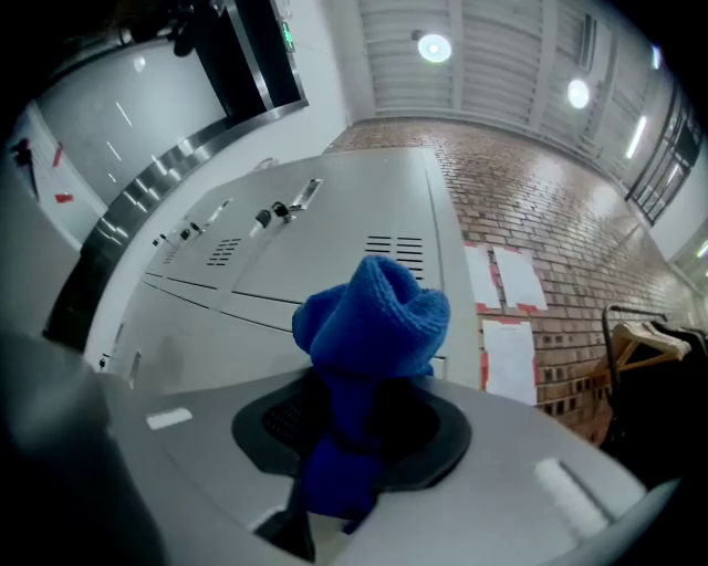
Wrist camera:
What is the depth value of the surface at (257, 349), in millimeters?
Approximately 151mm
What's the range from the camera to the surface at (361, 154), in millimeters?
Approximately 368mm
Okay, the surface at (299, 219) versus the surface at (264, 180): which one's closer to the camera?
The surface at (299, 219)
